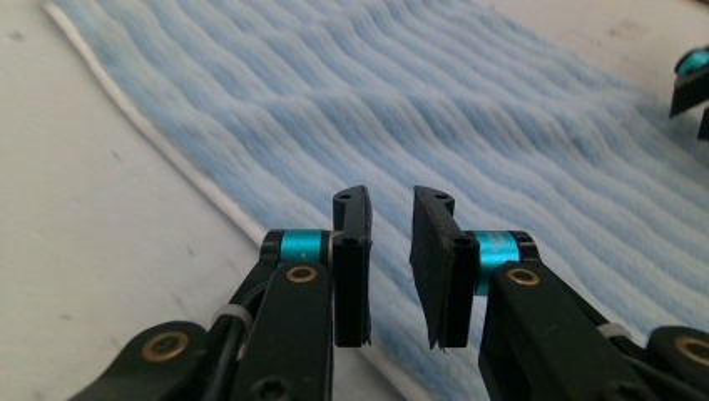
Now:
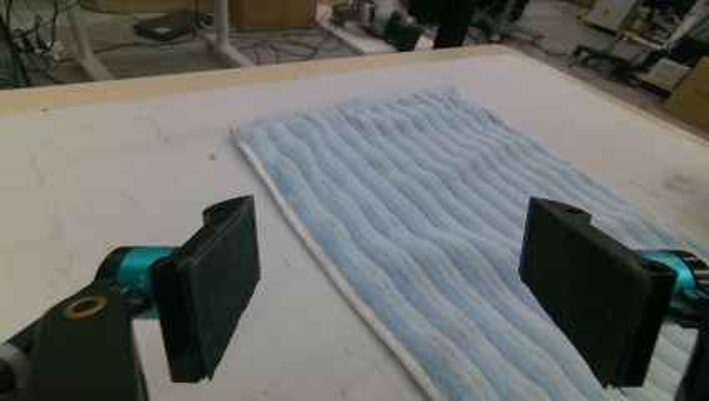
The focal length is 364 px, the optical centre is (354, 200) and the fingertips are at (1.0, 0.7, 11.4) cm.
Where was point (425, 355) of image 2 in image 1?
[277, 223]
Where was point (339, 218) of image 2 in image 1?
[179, 86]
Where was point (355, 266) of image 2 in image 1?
[193, 133]
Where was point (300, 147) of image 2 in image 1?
[135, 9]
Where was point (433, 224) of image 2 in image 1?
[311, 85]
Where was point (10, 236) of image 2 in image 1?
out of view
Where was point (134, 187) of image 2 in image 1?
out of view
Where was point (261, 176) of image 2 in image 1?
[75, 44]
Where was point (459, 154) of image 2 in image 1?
[357, 3]
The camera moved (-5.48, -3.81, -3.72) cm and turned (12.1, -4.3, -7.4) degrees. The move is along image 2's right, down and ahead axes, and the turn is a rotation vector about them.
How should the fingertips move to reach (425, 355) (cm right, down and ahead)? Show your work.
Same point in image 1: (277, 223)
Lens distortion: small
Corrected for the turn = (277, 223) rotated by (-12.1, 4.3, 7.4) degrees = (296, 293)
Disparity in x = 296 - 425 = -129 px
Pixels from centre = 296 - 354 = -58 px
Depth = (focal length * move right - pixels from centre * move ahead) / disparity = (364 * (-5.48) - (-58) * (-3.72)) / (-129) = (-1994.72 - 215.76) / (-129) = -2210.48 / (-129) = 17.1 cm
Right of the camera = (x - centre x) * depth / focal length = (425 - 354) * 17.1 / 364 = 3.3 cm
Down from the camera = (y - centre y) * depth / focal length = (355 - 200) * 17.1 / 364 = 7.3 cm
From the fingertips = (right, down, depth) - fingertips = (3.3, 7.3, 17.1) - (1.0, 0.7, 11.4) = (2.3, 6.6, 5.7) cm
Would closing now pinch that exact spot? no
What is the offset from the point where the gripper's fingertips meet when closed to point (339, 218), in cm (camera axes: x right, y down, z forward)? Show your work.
Same point in image 1: (179, 86)
Lens distortion: small
Corrected for the turn = (179, 86) rotated by (-12.1, 4.3, 7.4) degrees = (229, 150)
Disparity in x = 229 - 339 = -110 px
Pixels from centre = 229 - 354 = -125 px
Depth = (focal length * move right - pixels from centre * move ahead) / disparity = (364 * (-5.48) - (-125) * (-3.72)) / (-110) = (-1994.72 - 465) / (-110) = -2459.72 / (-110) = 22.4 cm
Right of the camera = (x - centre x) * depth / focal length = (339 - 354) * 22.4 / 364 = -0.9 cm
Down from the camera = (y - centre y) * depth / focal length = (218 - 200) * 22.4 / 364 = 1.1 cm
From the fingertips = (right, down, depth) - fingertips = (-0.9, 1.1, 22.4) - (1.0, 0.7, 11.4) = (-1.9, 0.4, 11.0) cm
Would closing now pinch that exact spot? no
